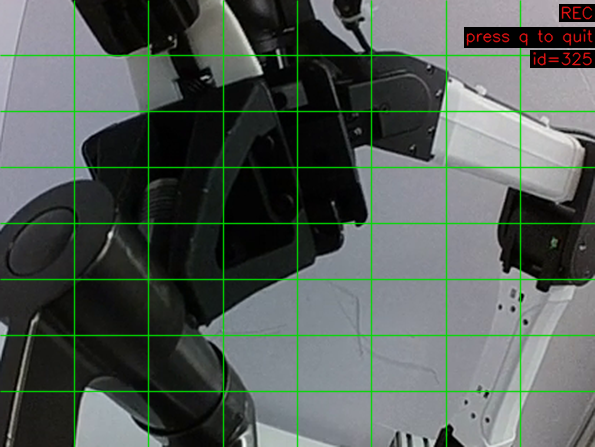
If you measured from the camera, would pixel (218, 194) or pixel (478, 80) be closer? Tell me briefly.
Pixel (218, 194) is nearer the lens.
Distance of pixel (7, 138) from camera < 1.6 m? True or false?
true
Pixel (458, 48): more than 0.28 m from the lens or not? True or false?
true
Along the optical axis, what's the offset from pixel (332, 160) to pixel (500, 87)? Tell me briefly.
The gap is 0.420 m.
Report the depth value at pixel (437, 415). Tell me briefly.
Depth: 0.680 m.
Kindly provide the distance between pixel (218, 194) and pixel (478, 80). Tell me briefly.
Around 0.572 m, point to point.
